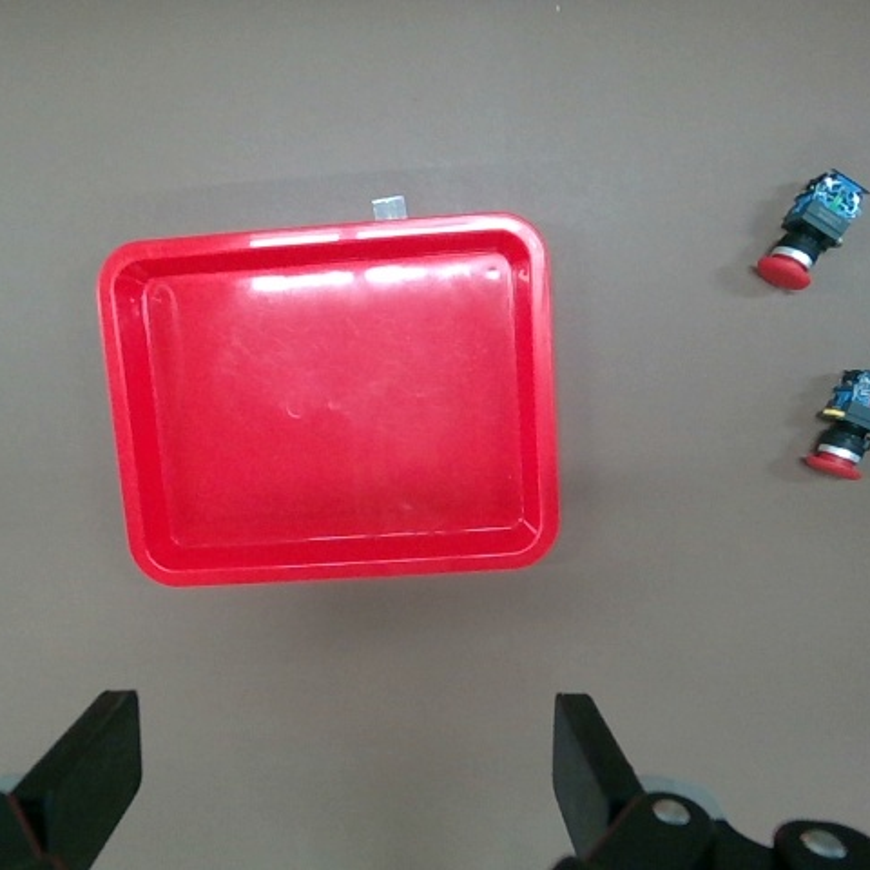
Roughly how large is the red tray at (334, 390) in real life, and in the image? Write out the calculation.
Real span: about 33.5 cm
Edge pixels: (112, 413), (552, 388)
Span in the image = sqrt((552 - 112)^2 + (413 - 388)^2) = 441 px
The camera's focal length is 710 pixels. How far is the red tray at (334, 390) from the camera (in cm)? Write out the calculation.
Depth = focal length * real span / span in the image = 710 * 33.5 / 441 = 53.9 cm
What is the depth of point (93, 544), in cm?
58.6
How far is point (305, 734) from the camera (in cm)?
60.5
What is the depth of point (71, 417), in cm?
57.0
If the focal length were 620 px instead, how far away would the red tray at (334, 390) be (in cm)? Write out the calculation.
Depth = focal length * real span / span in the image = 620 * 33.5 / 441 = 47.1 cm
